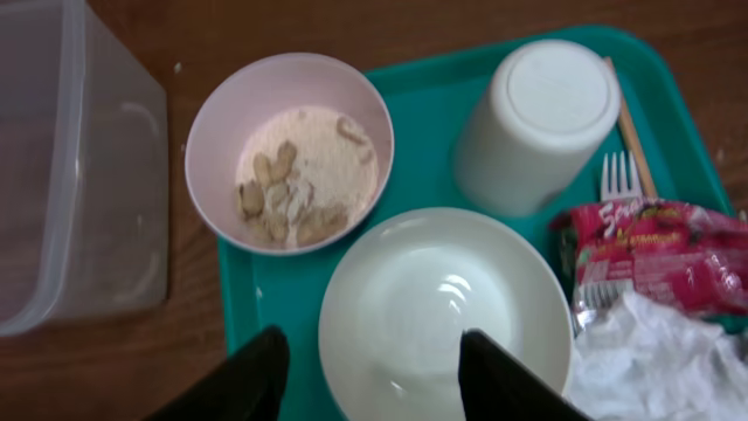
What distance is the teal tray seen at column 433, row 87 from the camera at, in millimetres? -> Somewhere near 269 millimetres.
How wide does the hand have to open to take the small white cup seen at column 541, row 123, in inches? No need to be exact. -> 2 inches wide.
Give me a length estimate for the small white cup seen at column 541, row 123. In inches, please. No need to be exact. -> About 4 inches, I think.
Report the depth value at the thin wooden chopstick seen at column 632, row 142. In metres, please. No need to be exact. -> Somewhere near 0.24 metres.
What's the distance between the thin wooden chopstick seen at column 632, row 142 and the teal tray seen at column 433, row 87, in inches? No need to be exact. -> Best guess: 5 inches.
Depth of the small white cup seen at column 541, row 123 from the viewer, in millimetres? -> Looks like 164 millimetres.
